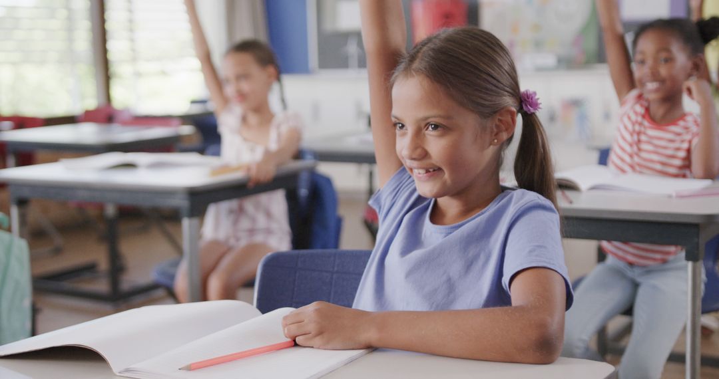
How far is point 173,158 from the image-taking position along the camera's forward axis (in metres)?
2.96

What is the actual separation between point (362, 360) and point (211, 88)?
240cm

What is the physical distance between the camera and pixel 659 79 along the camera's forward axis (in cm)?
221

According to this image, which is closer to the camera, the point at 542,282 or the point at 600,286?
the point at 542,282

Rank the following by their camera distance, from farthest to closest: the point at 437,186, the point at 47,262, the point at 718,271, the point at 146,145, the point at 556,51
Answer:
the point at 556,51 → the point at 47,262 → the point at 146,145 → the point at 718,271 → the point at 437,186

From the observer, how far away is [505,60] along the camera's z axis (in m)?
1.17

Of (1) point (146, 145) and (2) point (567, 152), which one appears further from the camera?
(2) point (567, 152)

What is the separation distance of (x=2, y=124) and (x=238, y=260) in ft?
9.44

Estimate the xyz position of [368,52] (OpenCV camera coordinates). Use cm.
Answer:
(2, -24, 140)

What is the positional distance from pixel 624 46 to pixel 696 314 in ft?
3.04

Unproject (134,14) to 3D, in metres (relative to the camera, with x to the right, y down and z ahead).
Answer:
(-1.71, -1.33, 6.09)

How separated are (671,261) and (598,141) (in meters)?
2.18

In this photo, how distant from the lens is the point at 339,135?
4168 millimetres

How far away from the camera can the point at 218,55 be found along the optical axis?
671 cm

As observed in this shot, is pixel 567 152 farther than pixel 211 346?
Yes

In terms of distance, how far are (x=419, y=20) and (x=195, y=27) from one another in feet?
10.9

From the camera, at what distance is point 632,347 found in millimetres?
1854

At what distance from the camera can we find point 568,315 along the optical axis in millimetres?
1906

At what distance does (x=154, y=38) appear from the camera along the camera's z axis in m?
6.29

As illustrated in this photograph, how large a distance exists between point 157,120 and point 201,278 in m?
2.25

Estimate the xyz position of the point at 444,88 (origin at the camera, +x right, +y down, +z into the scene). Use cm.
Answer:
(12, -14, 113)

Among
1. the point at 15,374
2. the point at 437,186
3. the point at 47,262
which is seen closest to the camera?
the point at 15,374

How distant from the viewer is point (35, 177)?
2.70 meters
